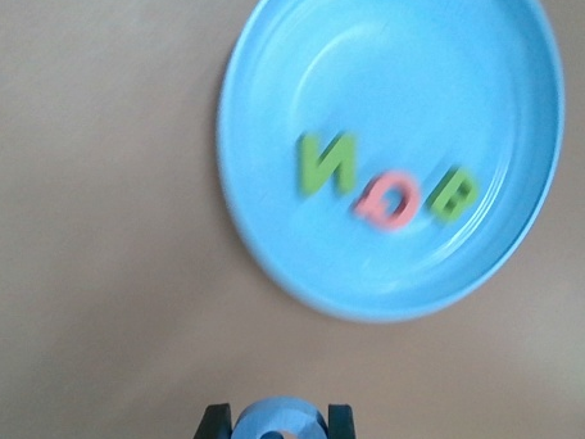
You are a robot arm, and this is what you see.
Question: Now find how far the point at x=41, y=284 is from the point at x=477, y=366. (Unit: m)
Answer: 0.271 m

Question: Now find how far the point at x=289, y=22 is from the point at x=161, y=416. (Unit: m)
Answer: 0.214 m

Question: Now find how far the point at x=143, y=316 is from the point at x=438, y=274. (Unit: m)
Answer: 0.167 m

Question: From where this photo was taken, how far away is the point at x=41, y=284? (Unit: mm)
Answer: 236 mm

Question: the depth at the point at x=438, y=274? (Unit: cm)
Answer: 28.9 cm

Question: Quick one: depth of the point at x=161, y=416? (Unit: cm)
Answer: 26.6 cm

